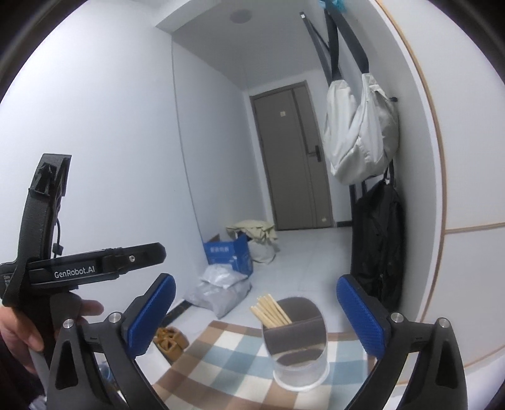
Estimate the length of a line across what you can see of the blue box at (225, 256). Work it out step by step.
True size ≈ 36.1 cm
Edges: (207, 257), (249, 255)
Size in the image = √((249 − 207)² + (257 − 255)²) = 42 px
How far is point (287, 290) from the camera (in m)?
1.334
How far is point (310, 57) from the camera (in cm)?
193.3
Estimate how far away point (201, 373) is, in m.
0.336
